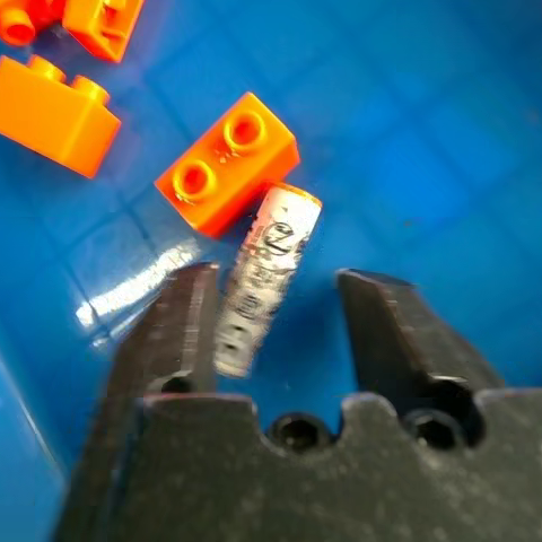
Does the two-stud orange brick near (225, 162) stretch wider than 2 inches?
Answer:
No
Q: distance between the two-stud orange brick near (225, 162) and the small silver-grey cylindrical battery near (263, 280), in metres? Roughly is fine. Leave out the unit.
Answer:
0.03
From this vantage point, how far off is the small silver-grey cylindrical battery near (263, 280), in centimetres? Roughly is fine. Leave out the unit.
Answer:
11
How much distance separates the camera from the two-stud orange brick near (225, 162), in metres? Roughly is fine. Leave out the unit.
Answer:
0.10
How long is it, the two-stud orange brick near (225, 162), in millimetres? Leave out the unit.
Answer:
31
